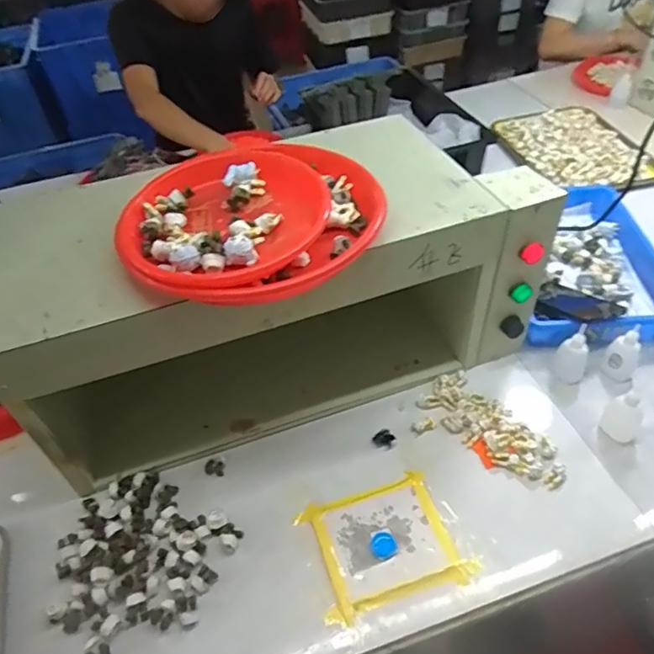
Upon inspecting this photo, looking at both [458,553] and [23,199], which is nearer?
[458,553]

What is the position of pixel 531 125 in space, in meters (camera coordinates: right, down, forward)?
(0.499, -0.491, 1.306)

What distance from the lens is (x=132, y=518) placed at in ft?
2.234

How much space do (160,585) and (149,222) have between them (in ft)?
1.385

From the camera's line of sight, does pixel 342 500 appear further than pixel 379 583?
Yes

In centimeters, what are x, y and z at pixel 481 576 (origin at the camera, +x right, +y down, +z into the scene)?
(17.8, 28.6, 61.1)

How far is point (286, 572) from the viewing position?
627 millimetres

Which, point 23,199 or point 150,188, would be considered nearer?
point 150,188

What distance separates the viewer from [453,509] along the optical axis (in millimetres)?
671

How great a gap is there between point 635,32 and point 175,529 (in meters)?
1.905

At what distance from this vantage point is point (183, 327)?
1.864 feet

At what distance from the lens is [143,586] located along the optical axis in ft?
2.002

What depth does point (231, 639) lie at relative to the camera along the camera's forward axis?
584mm

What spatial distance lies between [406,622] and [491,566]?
0.119 m

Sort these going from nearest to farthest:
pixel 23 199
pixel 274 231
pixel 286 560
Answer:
pixel 274 231 < pixel 286 560 < pixel 23 199

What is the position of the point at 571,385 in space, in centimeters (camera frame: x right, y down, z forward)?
(36.6, 8.7, 79.8)

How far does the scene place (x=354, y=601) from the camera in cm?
60.0

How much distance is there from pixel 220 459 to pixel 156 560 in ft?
0.495

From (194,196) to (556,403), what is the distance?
58.6 centimetres

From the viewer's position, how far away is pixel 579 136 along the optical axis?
49.93 inches

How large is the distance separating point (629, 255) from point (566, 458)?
43.8 centimetres

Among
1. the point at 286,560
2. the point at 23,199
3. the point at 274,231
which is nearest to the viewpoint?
the point at 274,231

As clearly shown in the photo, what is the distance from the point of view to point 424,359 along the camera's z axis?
835 mm
